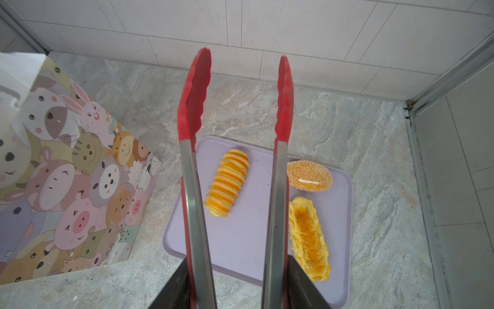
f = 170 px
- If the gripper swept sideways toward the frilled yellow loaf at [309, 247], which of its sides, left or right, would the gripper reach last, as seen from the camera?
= right
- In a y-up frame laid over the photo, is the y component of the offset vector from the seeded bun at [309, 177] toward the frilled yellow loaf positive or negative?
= negative
